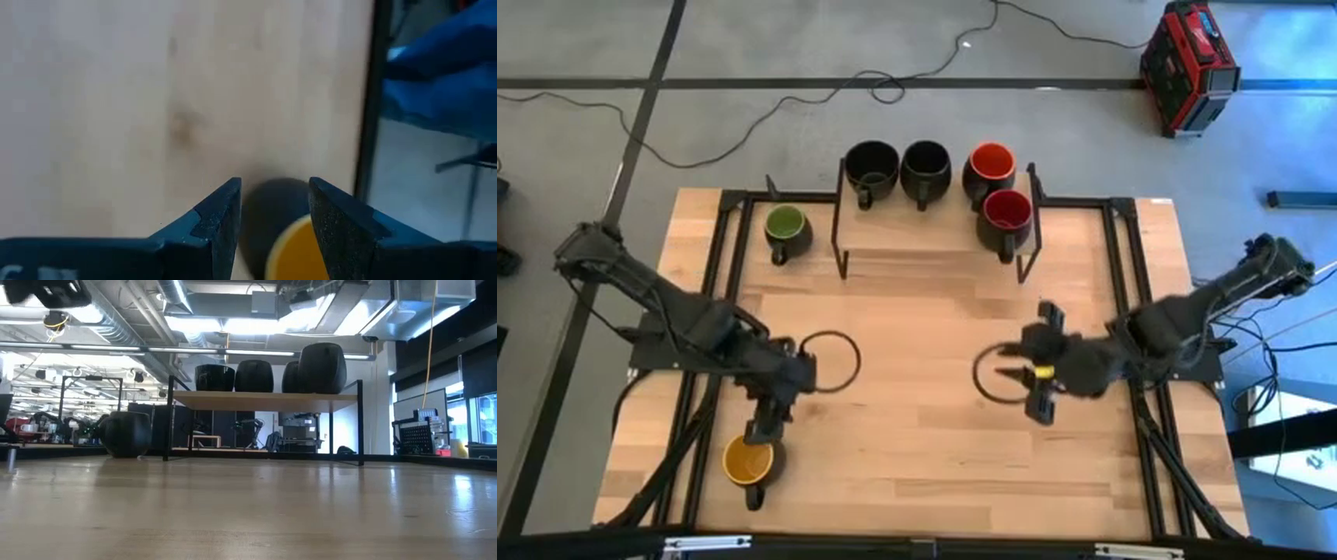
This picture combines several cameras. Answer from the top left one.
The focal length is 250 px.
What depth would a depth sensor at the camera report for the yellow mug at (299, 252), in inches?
7.7

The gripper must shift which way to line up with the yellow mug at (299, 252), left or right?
right

